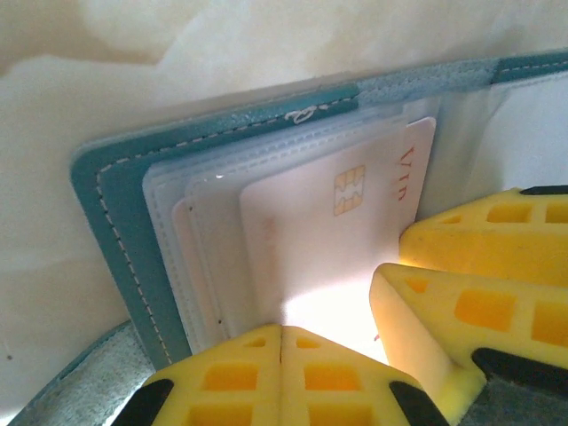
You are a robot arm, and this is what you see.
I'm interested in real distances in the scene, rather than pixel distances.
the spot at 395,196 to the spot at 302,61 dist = 0.04 m.
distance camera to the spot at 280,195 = 0.07 m.
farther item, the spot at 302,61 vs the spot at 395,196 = The spot at 395,196.
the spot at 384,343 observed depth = 0.09 m.
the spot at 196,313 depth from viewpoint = 0.08 m.
